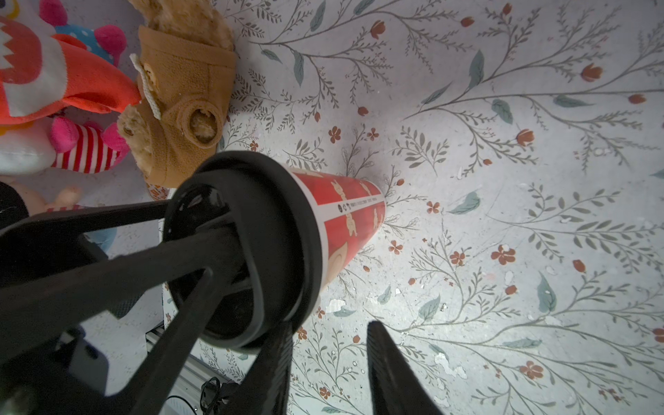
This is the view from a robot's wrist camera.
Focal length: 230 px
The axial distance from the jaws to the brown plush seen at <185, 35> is 25.0 centimetres.
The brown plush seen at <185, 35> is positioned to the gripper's left.
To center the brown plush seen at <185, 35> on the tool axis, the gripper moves 16.6 centimetres to the left and 12.9 centimetres up.
